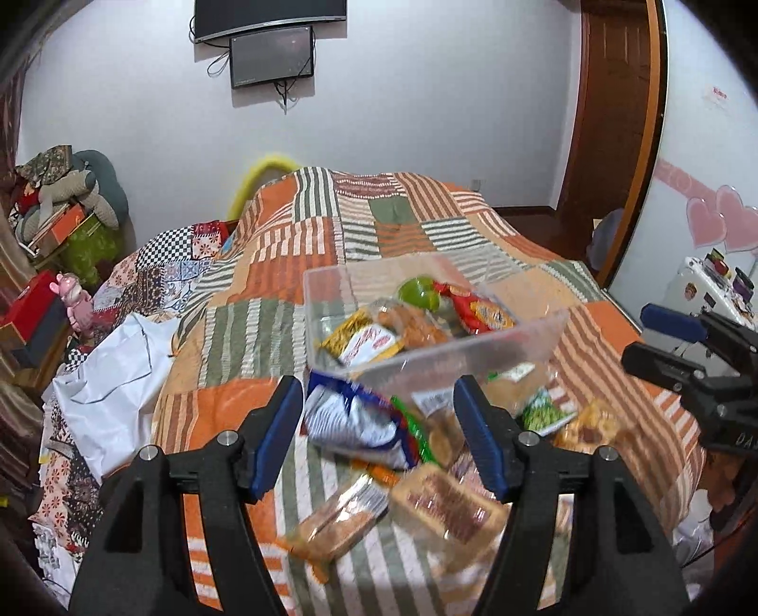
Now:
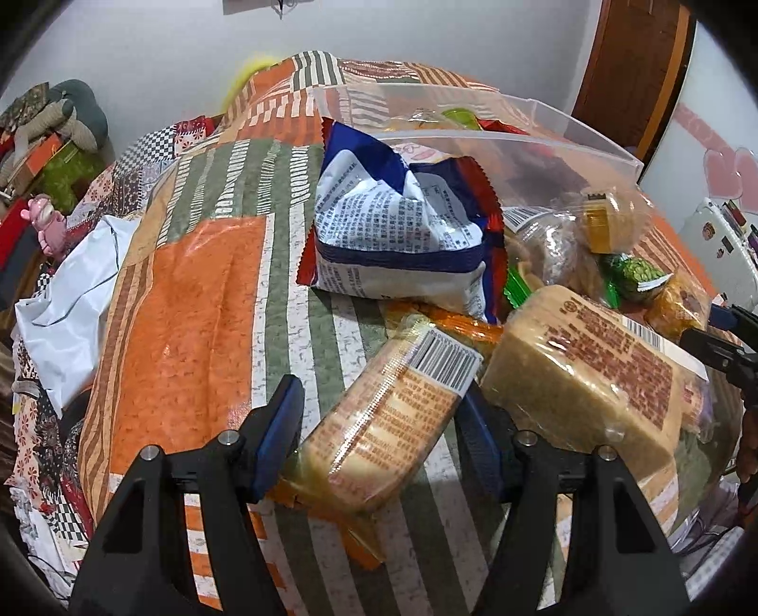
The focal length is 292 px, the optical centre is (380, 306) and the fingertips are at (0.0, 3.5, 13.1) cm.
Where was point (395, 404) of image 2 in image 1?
[342, 515]
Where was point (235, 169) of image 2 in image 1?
[252, 332]
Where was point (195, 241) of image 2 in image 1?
[229, 393]
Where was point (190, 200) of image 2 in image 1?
[220, 355]
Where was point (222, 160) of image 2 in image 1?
[241, 319]
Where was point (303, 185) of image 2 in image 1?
[302, 355]
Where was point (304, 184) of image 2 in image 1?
[302, 354]
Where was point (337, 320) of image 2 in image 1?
[323, 461]
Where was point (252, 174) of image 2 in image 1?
[265, 342]
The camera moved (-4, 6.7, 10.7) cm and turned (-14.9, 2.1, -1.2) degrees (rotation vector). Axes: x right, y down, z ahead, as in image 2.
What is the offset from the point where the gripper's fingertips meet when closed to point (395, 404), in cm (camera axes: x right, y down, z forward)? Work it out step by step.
Match in image 1: (342, 515)
Lens distortion: too large to triangulate
Estimated depth ~ 8.8 cm
Right of the camera ~ 0.5 cm
Down from the camera ~ 3.1 cm
Offset = (right, down, depth) - fingertips = (0.5, 3.1, 8.8) - (0.0, 3.5, 13.1) = (0.5, -0.4, -4.3) cm
Between the fingers? maybe
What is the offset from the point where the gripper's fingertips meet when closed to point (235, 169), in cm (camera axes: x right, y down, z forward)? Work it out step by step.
Match in image 1: (252, 332)
Lens distortion: too large to triangulate
Estimated depth ~ 22.2 cm
Right of the camera ~ -13.2 cm
Down from the camera ~ -12.5 cm
Offset = (right, down, depth) - fingertips = (-13.2, -12.5, 22.2) - (0.0, 3.5, 13.1) = (-13.2, -16.0, 9.1) cm
Between the fingers? no
